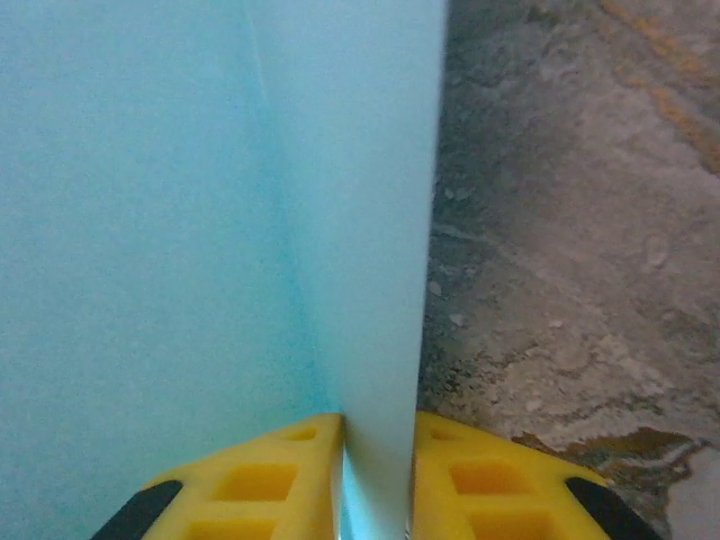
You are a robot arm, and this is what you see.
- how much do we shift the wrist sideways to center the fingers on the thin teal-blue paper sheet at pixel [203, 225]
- left 3.8 cm
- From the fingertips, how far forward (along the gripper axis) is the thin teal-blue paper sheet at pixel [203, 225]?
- 2.5 cm
